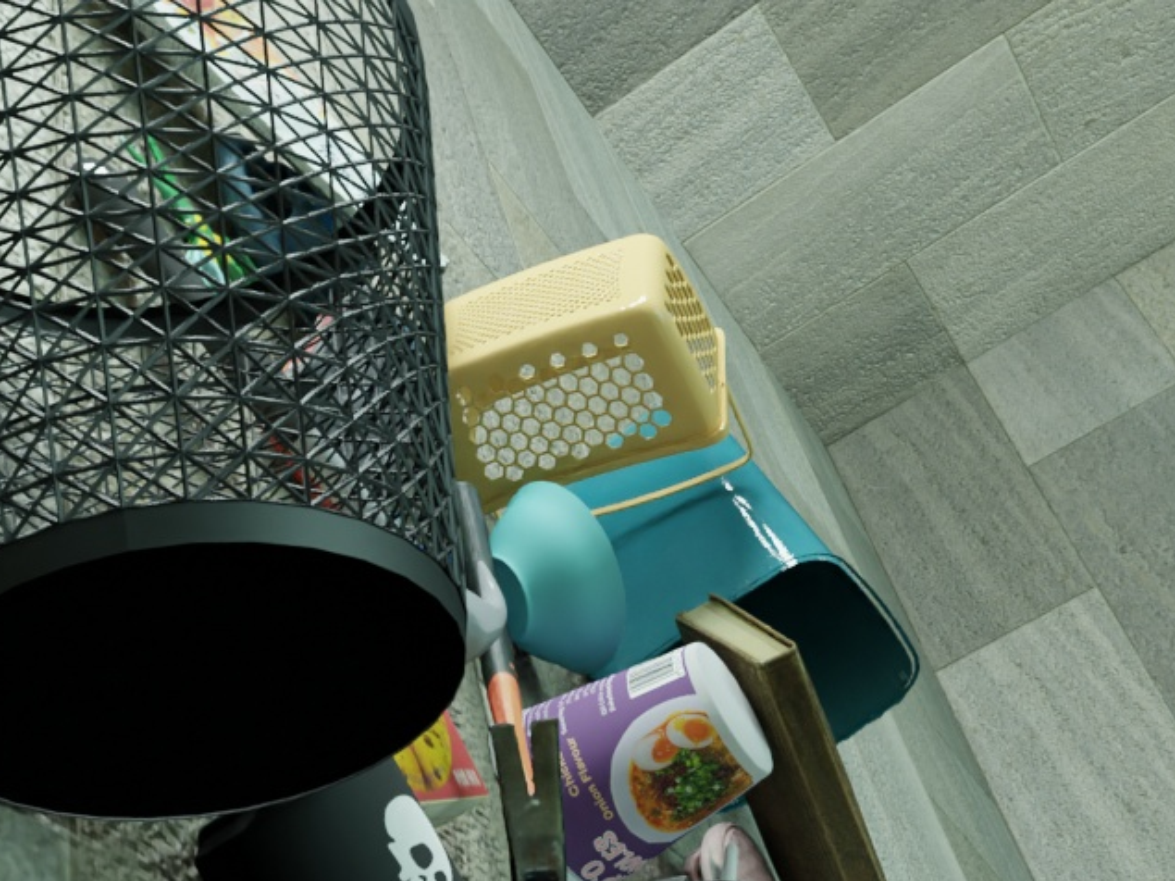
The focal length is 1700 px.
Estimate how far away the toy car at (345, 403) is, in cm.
93.6
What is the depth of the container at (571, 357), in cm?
110.5
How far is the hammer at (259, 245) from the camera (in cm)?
80.0
